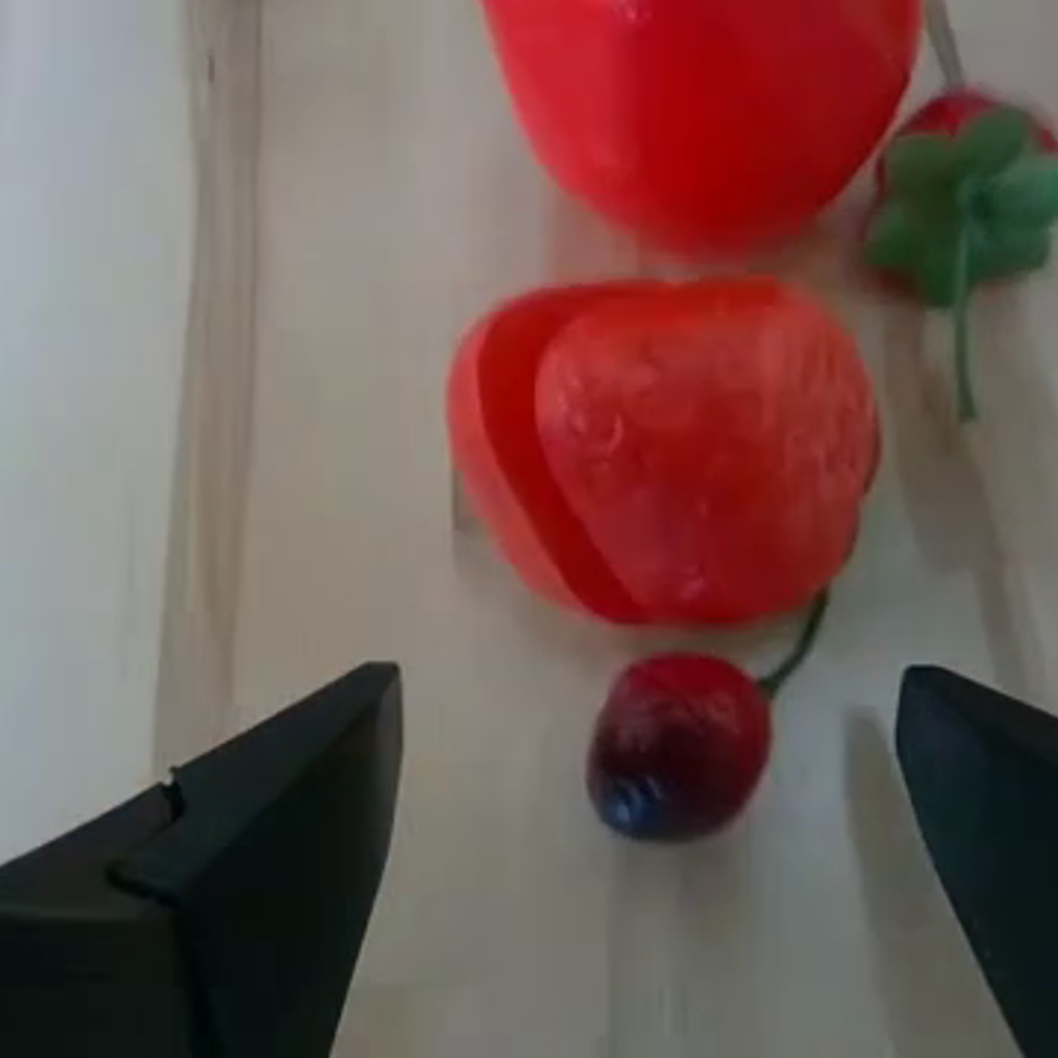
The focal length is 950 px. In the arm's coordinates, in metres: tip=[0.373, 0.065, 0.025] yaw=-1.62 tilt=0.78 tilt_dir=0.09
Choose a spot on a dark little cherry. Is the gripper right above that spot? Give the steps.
Dark little cherry: at (680, 745)
Where the gripper would land: (654, 705)
Error right in the image ≈ 0.003 m
Error up in the image ≈ -0.005 m
Image right, in the arm's axes = (cos(yaw), sin(yaw)) = (cos(-1.62), sin(-1.62)) = (-0.049, -0.999)
Image up, in the arm's axes = (-sin(yaw), cos(yaw)) = (0.999, -0.049)
Move = error right · image right + error up · image up = 0.003 · (-0.049, -0.999) + (-0.005) · (0.999, -0.049) = (-0.005, -0.003) m
New position = tip + move = (0.373, 0.065) + (-0.005, -0.003) = (0.368, 0.062) m
Length of the move = √((-0.005)² + (-0.003)²) = 0.006 m
Lined up (within 0.02 m)? 0.006 < 0.02, so yes
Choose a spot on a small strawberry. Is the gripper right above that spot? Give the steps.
Small strawberry: at (968, 195)
Where the gripper would land: (654, 705)
Error right in the image ≈ 0.047 m
Error up in the image ≈ 0.070 m
Image right, in the arm's axes = (cos(yaw), sin(yaw)) = (cos(-1.62), sin(-1.62)) = (-0.049, -0.999)
Image up, in the arm's axes = (-sin(yaw), cos(yaw)) = (0.999, -0.049)
Move = error right · image right + error up · image up = 0.047 · (-0.049, -0.999) + 0.070 · (0.999, -0.049) = (0.068, -0.050) m
New position = tip + move = (0.373, 0.065) + (0.068, -0.050) = (0.441, 0.015) m
Length of the move = √(0.068² + (-0.050)²) = 0.084 m
Lined up (within 0.02 m)? 0.084 ≥ 0.02, so no
